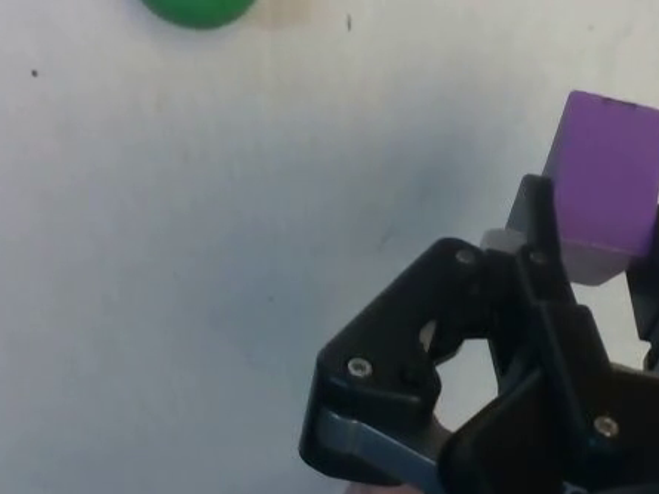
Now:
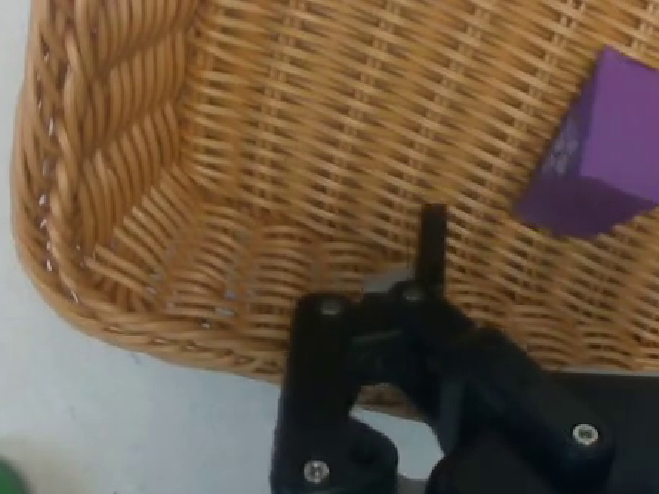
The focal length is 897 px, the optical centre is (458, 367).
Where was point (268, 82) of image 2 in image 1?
out of view
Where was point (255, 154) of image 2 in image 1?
out of view
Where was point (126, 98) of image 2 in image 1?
out of view
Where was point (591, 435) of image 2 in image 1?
moved
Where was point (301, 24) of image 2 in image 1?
out of view
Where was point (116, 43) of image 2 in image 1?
out of view
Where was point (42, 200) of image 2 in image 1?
out of view
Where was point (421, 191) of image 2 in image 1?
out of view
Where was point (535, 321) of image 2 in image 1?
out of view
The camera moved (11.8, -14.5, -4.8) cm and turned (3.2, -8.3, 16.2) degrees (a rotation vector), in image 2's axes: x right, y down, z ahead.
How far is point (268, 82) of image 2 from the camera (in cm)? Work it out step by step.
Match in image 1: out of view, so can't triangulate
Depth: about 27.8 cm
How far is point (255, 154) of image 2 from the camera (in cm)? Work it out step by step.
Match in image 1: out of view, so can't triangulate
Depth: about 28.7 cm
